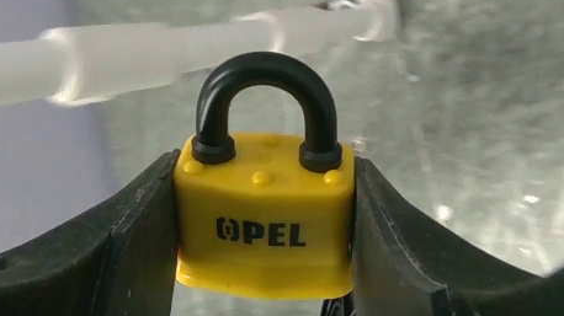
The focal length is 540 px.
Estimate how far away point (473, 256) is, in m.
0.08
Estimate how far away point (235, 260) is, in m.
0.13
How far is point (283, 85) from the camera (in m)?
0.12
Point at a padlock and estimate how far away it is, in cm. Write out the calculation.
Position in the image: (266, 217)
Edges: (173, 176), (355, 176)
Size in pixels = 355 − 173 = 182 px
Physical size ≈ 4.3 cm
Distance = focal length × physical size ÷ size in pixels = 540 × 4.3 ÷ 182 = 12.8 cm
